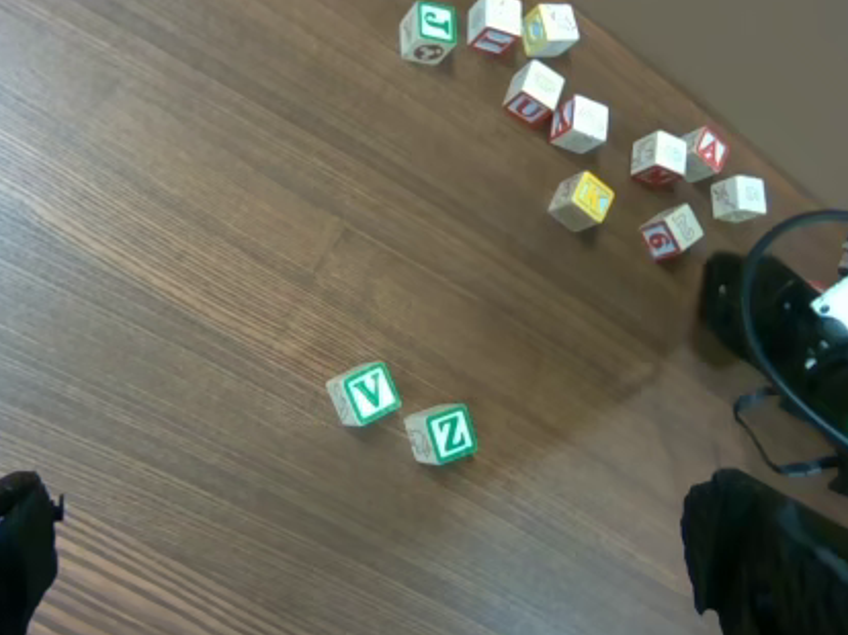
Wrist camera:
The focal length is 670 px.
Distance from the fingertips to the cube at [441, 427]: 317 mm.
